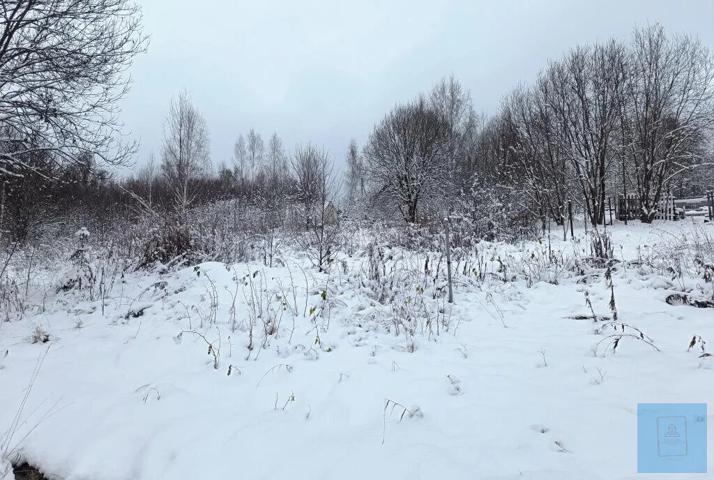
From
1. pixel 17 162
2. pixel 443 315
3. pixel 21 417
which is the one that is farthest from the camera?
pixel 17 162

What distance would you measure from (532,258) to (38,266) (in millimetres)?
13393

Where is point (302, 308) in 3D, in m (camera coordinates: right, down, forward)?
(-0.77, 0.97, 4.57)

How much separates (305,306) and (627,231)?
45.7 feet

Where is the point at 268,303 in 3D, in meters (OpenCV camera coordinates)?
(-1.14, 0.81, 4.11)

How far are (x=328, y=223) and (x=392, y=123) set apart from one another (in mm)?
10402

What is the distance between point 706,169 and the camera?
85.0ft

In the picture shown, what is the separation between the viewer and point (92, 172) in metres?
6.59

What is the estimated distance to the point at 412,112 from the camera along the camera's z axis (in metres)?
18.9

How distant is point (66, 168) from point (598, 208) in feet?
66.0

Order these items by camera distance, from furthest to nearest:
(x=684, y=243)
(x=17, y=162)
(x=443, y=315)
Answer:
(x=684, y=243)
(x=17, y=162)
(x=443, y=315)

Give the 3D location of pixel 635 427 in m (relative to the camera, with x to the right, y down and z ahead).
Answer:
(1.69, 1.14, 1.94)

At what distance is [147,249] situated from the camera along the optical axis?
7.20 metres

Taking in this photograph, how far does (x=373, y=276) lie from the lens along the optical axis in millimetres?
5766

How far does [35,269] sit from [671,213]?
80.0 ft

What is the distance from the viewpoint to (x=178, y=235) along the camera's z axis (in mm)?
7383

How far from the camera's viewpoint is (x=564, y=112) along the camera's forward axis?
15.3 metres

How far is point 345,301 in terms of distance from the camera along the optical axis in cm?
497

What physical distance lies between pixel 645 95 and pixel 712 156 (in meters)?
12.8

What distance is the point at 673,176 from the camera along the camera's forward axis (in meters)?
14.1

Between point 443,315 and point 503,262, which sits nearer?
point 443,315

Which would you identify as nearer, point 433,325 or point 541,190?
point 433,325

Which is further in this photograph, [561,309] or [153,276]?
[153,276]
